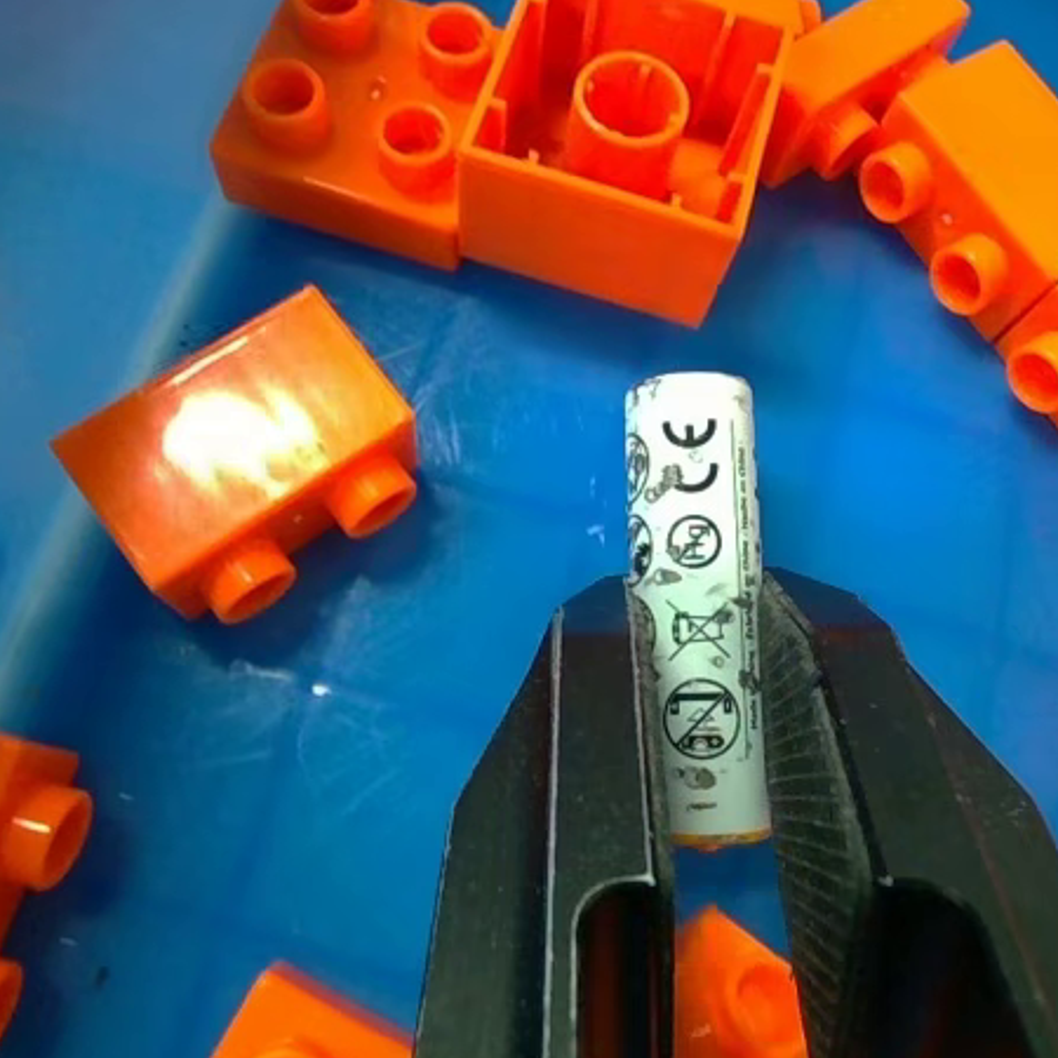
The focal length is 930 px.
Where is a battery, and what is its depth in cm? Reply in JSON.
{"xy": [692, 600], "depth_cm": 9.6}
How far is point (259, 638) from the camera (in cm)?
10.2
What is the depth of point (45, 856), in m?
0.084
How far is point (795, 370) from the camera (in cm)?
11.9
